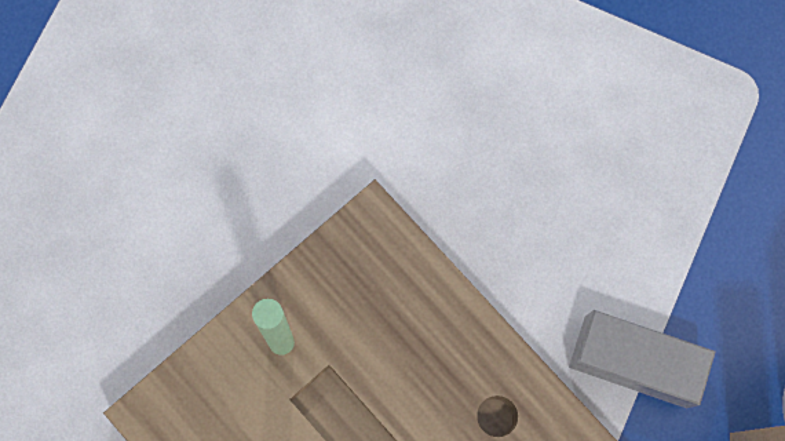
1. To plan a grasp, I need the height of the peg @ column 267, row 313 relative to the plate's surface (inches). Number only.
2.6
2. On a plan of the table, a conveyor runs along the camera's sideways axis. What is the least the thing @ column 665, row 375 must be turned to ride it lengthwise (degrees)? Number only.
19
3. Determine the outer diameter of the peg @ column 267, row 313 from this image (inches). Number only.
0.4
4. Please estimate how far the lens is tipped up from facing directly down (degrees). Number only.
15
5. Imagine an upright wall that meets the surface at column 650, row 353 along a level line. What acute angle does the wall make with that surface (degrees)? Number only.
90
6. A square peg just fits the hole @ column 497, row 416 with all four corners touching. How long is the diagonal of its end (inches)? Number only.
0.6
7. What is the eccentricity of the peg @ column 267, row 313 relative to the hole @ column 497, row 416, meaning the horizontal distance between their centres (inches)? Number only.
3.5
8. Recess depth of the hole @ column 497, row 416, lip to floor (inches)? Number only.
0.6
